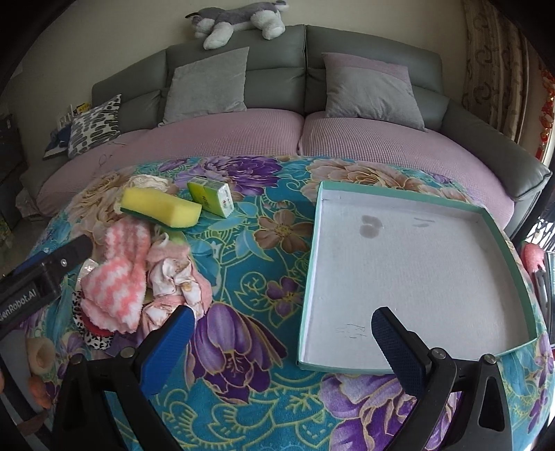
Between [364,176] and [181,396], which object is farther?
[364,176]

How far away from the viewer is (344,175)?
1.143ft

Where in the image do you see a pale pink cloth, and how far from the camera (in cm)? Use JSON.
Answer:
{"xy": [176, 277], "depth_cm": 16.9}

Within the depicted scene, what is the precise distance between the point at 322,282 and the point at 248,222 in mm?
126

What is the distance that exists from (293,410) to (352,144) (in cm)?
54.4

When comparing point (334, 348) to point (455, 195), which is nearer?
point (334, 348)

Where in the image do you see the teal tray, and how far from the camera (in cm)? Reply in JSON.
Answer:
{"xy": [428, 272], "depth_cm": 20.0}

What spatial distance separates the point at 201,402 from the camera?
0.132 metres

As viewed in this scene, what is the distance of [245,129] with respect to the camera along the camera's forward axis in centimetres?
55.2

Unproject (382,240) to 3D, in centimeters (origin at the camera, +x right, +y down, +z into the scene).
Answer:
(12.2, -0.5, 23.8)

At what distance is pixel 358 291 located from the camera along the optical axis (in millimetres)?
197

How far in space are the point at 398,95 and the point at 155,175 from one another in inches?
34.04

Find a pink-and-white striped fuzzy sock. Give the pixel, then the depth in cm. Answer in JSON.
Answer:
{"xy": [120, 277], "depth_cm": 14.9}

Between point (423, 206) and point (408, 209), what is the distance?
27 mm

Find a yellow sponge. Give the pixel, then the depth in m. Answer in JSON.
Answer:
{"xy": [162, 206], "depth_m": 0.205}

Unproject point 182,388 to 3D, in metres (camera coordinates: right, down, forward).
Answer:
(-0.085, 0.123, 0.139)

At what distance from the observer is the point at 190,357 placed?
161 mm

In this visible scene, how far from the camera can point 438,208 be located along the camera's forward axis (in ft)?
0.842

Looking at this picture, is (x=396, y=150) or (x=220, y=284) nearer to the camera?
(x=220, y=284)

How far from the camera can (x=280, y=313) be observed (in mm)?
191

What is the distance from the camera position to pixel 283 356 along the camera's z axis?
16.4cm
